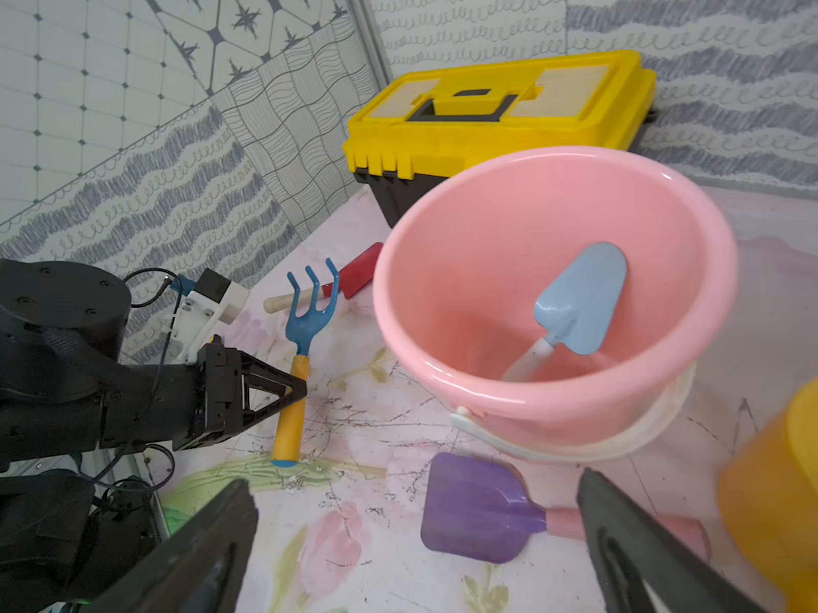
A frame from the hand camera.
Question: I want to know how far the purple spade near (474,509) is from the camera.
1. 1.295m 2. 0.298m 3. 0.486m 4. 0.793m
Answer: 2

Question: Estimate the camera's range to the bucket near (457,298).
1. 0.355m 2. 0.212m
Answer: 1

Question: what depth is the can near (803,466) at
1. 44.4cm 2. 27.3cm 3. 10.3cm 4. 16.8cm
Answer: 4

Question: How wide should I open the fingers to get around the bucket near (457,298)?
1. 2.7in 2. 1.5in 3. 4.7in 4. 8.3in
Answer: 4

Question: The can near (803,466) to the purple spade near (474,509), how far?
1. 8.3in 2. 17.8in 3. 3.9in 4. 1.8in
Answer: 1

